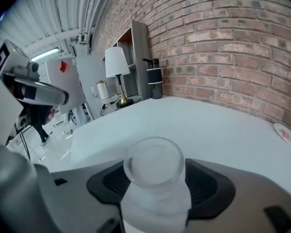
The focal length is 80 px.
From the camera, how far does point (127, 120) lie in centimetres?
33.8

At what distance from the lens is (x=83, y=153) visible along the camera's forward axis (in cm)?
20.8

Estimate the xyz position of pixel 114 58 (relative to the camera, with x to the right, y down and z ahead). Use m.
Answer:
(-0.192, -0.340, 0.425)

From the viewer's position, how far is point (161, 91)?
514mm

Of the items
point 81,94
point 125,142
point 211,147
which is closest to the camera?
point 211,147

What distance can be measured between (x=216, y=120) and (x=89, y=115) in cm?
187.4

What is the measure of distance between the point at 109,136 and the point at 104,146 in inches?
1.77

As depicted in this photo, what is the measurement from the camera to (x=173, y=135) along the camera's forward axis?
0.705ft

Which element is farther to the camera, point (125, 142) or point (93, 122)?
point (93, 122)

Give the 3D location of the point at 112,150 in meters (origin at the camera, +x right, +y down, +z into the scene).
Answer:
(-0.092, 0.089, 0.208)

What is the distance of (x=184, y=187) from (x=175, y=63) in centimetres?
56.5

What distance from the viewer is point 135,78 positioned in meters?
0.80

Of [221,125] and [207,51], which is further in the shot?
[207,51]

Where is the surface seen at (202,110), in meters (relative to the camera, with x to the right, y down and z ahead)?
(0.245, -0.026, 0.304)

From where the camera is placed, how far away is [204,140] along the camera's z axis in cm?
17.6

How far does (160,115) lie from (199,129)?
0.531ft

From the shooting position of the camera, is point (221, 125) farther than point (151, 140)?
Yes

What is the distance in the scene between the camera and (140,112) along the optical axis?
392 mm

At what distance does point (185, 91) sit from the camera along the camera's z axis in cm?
45.3

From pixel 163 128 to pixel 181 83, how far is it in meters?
0.35

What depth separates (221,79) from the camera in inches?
10.44

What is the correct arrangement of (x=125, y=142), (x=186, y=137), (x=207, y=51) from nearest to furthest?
1. (x=186, y=137)
2. (x=125, y=142)
3. (x=207, y=51)

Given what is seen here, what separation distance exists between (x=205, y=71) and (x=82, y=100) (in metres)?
1.75
